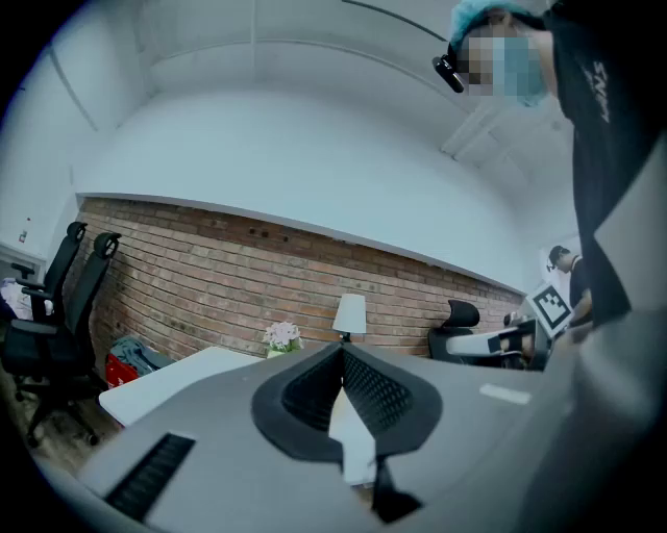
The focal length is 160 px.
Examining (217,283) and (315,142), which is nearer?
(217,283)

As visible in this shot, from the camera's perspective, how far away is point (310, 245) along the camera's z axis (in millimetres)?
873

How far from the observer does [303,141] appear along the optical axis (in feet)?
2.907

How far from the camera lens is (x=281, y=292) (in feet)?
2.553

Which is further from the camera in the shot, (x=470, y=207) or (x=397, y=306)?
(x=470, y=207)

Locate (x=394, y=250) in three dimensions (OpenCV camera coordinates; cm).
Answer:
(34.2, -9.5, 89.0)

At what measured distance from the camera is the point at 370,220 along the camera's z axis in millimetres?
847

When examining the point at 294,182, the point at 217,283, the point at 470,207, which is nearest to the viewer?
the point at 217,283

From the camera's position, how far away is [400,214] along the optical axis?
91.8cm

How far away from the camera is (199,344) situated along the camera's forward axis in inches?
23.82

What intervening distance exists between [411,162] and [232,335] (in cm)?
171.8

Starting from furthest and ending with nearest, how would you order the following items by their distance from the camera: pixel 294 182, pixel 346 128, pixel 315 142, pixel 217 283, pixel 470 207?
pixel 470 207 → pixel 346 128 → pixel 315 142 → pixel 294 182 → pixel 217 283

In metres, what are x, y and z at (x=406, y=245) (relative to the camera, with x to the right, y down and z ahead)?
(0.414, -0.125, 0.871)

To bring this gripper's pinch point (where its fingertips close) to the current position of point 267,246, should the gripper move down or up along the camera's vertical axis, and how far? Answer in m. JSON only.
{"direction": "up", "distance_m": 0.164}

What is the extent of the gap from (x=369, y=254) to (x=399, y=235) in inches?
8.34

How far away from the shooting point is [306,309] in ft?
2.586

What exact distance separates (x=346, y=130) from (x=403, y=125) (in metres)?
0.810

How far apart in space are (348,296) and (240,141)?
118.7cm

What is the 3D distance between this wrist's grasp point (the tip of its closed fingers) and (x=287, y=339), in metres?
0.628

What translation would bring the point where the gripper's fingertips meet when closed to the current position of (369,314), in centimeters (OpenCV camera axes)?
(18.2, 22.2, 75.4)

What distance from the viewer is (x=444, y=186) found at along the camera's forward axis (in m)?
1.150

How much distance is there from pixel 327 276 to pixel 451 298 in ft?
3.229

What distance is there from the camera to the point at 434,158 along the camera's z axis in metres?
1.234

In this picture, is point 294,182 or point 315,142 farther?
point 315,142

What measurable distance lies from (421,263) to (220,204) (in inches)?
50.64

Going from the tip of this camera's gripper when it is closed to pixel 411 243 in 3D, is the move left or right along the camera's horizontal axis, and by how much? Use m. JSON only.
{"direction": "right", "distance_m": 0.440}

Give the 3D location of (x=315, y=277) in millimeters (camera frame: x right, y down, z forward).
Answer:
(-112, 59, 839)
